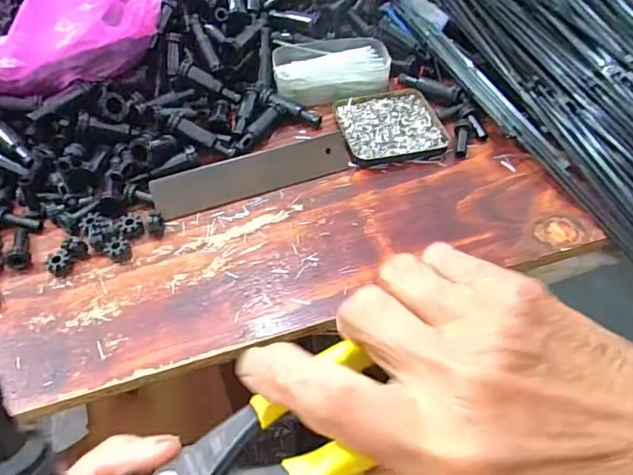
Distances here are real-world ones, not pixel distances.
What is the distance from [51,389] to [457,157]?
38.7 cm

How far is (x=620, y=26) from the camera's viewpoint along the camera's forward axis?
0.497 m

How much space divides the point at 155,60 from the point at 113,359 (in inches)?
12.80

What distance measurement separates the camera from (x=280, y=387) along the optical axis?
0.551 feet

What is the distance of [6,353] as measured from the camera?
361mm

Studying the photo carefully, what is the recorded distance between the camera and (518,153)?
0.491 metres

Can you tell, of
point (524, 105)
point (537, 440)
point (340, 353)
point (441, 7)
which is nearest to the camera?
point (537, 440)

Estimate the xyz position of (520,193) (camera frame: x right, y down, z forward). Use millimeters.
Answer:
(183, -40, 457)

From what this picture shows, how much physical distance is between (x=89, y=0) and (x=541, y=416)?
1.556 ft

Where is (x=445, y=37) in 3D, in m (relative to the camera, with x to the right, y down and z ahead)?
(0.138, -0.214, 0.548)

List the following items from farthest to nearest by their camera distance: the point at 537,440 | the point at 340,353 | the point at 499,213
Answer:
the point at 499,213 > the point at 340,353 > the point at 537,440

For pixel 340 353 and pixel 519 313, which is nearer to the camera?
pixel 519 313

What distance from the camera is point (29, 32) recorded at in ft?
1.417

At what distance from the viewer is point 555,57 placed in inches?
19.75

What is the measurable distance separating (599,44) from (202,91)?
397 mm

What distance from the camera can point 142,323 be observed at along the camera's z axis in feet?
1.251

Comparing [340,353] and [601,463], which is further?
[340,353]

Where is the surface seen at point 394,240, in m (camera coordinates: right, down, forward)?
(0.065, 0.002, 0.423)

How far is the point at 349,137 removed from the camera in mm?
495

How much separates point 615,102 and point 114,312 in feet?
1.545

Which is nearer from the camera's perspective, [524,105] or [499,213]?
[499,213]

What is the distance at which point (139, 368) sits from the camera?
35.8 cm

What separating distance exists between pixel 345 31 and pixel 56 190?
34.1 centimetres
